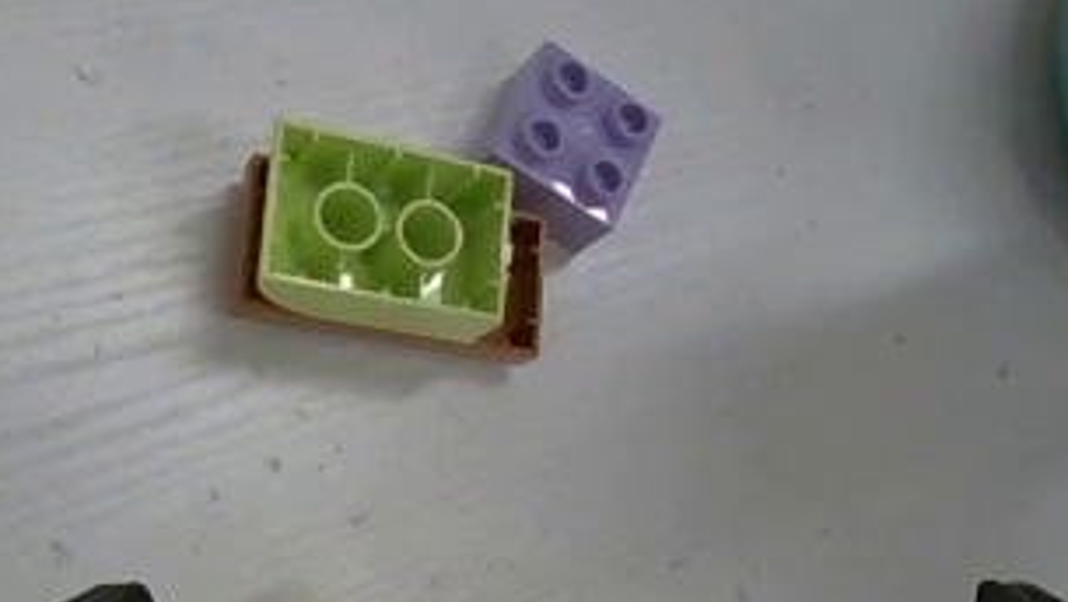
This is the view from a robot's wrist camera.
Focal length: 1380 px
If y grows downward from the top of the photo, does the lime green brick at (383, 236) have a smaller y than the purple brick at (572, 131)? no
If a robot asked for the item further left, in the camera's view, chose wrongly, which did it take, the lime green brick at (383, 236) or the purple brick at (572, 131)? the purple brick
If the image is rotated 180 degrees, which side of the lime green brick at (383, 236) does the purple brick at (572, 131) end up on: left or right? left
